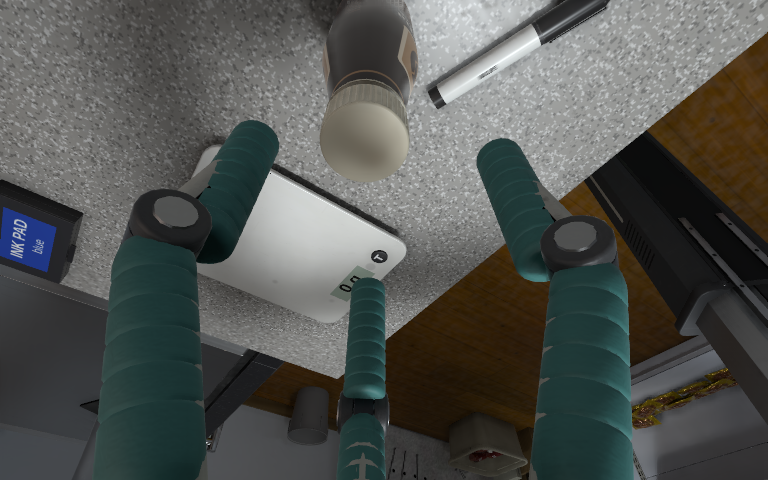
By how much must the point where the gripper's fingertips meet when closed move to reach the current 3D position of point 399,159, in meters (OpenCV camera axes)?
(0.009, -0.026, 0.034)

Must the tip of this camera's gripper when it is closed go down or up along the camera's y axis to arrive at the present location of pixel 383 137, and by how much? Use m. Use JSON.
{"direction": "up", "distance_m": 0.034}

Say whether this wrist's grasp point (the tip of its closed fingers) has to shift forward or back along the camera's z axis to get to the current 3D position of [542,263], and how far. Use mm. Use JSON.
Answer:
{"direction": "back", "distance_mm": 42}

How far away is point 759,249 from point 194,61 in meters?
0.76

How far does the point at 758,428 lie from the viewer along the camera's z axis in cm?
203.7

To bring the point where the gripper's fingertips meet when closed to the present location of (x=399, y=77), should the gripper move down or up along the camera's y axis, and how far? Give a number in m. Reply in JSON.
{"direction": "up", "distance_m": 0.069}

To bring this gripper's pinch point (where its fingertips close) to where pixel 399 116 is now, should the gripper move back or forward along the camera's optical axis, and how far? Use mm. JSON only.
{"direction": "forward", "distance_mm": 23}

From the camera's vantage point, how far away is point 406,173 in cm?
37.8

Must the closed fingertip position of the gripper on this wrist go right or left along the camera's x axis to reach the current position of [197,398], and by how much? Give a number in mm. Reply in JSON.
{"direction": "left", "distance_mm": 25}

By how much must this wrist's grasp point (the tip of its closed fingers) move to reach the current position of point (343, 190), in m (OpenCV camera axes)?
(-0.037, -0.042, 0.261)

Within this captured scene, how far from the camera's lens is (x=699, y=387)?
2164mm

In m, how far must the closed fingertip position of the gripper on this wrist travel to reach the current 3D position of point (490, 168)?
0.04

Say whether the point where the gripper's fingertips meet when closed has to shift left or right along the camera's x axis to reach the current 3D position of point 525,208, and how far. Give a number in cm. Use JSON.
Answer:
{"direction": "right", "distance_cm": 3.6}

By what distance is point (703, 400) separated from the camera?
2277mm

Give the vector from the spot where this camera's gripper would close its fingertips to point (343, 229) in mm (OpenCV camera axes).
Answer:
(-38, -4, 271)

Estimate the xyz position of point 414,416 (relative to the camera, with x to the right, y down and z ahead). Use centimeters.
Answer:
(21.2, 122.7, 275.7)

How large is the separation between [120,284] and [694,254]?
73.2cm

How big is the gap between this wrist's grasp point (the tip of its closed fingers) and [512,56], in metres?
0.23

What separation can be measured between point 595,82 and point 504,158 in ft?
0.89

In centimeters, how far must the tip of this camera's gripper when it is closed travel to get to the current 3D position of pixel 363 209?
27.8
